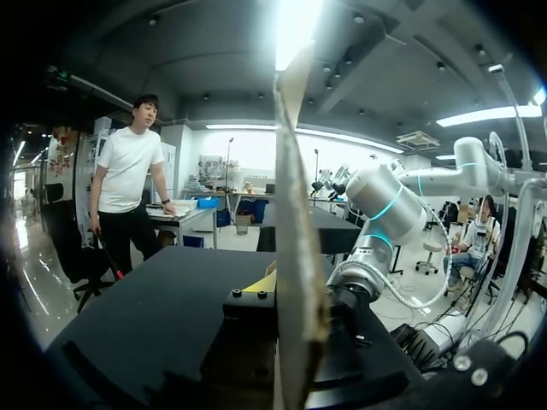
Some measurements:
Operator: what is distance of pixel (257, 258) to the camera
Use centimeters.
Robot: 66.2
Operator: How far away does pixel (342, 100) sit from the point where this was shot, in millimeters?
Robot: 3633
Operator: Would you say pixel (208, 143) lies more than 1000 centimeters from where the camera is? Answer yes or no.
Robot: No
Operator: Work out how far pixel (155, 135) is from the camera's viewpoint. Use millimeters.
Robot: 973
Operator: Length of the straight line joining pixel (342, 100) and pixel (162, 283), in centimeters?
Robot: 474.0
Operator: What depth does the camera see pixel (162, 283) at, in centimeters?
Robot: 39.9
